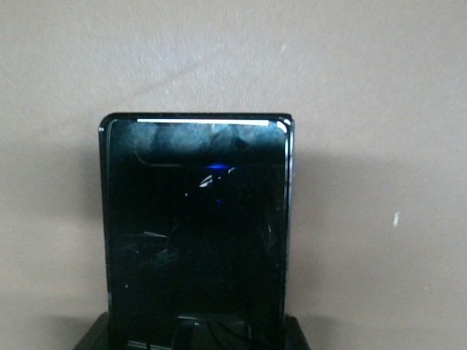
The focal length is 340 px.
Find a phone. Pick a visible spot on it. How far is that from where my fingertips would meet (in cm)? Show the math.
Where the fingertips would meet: pixel (201, 329), depth ≈ 16.4 cm
Phone: pixel (197, 185), depth ≈ 11.9 cm
Ahead = object depth - fingertip depth = 11.9 - 16.4 = -4.5 cm
Right of the fingertips ≈ 0.2 cm
Down from the fingertips ≈ -6.7 cm
Straight-line distance = √(ahead² + right² + down²) = √((-4.5)² + 0.2² + (-6.7)²) = 8.1 cm
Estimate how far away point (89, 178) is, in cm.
13.6
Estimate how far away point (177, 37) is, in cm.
12.5
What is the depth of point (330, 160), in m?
0.14
